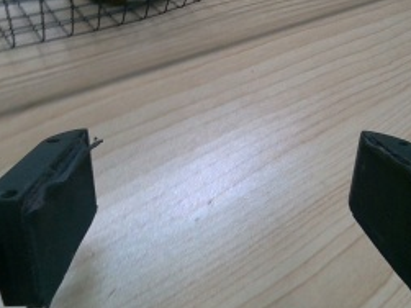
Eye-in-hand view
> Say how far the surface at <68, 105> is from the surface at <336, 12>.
0.198 meters.
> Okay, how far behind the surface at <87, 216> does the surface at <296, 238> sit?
0.047 meters.
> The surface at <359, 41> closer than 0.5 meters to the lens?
Yes.
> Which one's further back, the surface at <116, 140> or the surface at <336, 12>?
The surface at <336, 12>.
